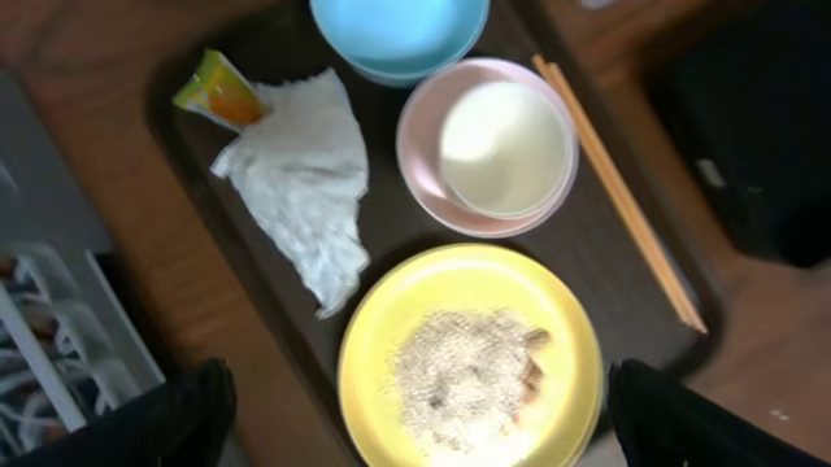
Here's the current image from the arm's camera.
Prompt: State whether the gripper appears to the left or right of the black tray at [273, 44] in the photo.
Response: right

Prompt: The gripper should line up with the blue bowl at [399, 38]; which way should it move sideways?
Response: left

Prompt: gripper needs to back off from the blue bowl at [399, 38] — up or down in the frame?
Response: down

